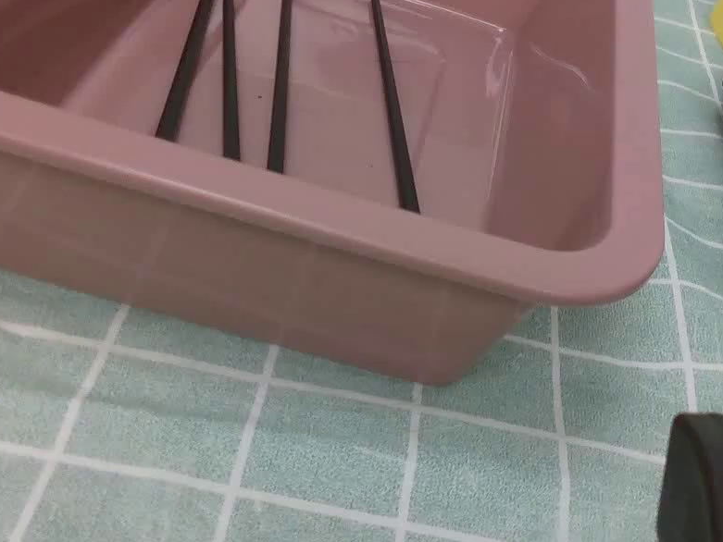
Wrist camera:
Say the depth of the surface at column 239, row 424.
In this image, the depth of the surface at column 239, row 424 is roughly 246mm.
Report the depth value at the surface at column 102, row 444.
The surface at column 102, row 444 is at a depth of 235mm.
Which is further into the scene, the surface at column 98, row 485 or the surface at column 200, row 18?
Between the surface at column 98, row 485 and the surface at column 200, row 18, the one lying at greater depth is the surface at column 200, row 18.
I'm trying to figure out how much farther back the surface at column 491, row 76 is than the surface at column 479, row 521. Any idea?
The difference in camera distance, the surface at column 491, row 76 minus the surface at column 479, row 521, is 163mm.
What is the distance between the camera and the surface at column 512, row 487?
From the viewpoint of this photo, the surface at column 512, row 487 is 248mm away.
Using depth, how far is the surface at column 200, row 18 from the surface at column 239, row 424?
As the crow flies, the surface at column 200, row 18 to the surface at column 239, row 424 is 214mm.
How long would a straight line from the surface at column 512, row 487 to the surface at column 98, row 485 be?
The straight-line distance between the surface at column 512, row 487 and the surface at column 98, row 485 is 116mm.
What is the direct line distance between the surface at column 102, row 444 and the surface at column 491, row 76?
The actual distance between the surface at column 102, row 444 and the surface at column 491, row 76 is close to 257mm.
